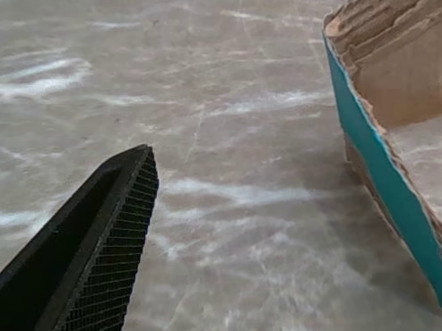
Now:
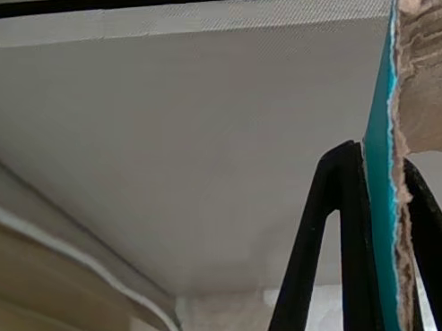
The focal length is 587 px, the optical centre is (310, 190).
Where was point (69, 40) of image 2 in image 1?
out of view
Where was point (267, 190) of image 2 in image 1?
out of view
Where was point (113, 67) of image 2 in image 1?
out of view
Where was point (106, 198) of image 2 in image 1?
out of view
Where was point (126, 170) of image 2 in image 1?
out of view
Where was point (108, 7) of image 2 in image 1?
out of view
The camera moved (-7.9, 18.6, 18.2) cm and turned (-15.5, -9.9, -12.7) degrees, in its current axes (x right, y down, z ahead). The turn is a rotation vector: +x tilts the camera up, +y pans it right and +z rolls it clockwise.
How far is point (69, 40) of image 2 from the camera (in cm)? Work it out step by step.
Same point in image 1: out of view, so can't triangulate
Depth ~ 27.3 cm
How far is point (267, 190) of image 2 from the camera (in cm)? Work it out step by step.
Same point in image 1: out of view, so can't triangulate
Depth ~ 45.6 cm
